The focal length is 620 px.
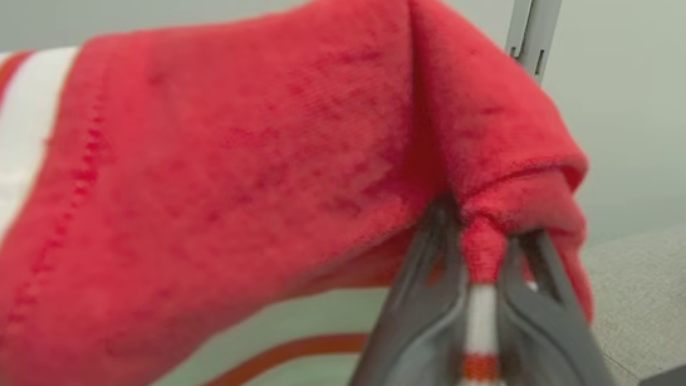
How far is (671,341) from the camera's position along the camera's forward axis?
463 mm

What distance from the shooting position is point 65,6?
0.511 meters

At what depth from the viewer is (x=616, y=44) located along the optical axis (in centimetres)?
84.0

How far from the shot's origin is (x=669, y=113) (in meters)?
0.976

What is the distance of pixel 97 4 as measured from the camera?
1.706 feet
